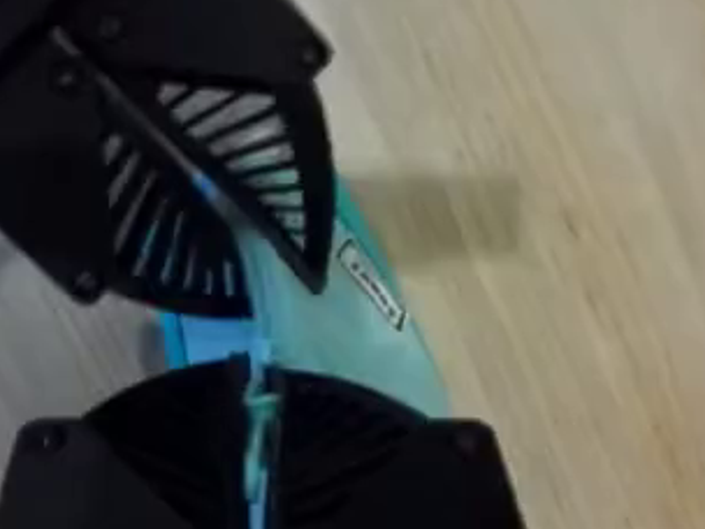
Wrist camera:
the point at (390,138) or the point at (33,89) in front ... point at (33,89)
the point at (151,68) distance from the point at (390,138) (cm) ... 14.3
depth of the point at (144,22) (cm) ... 18.8
farther one between the point at (462,189) and the point at (151,68) ... point at (462,189)
the point at (578,441) depth (from camera) (cm) ... 34.0
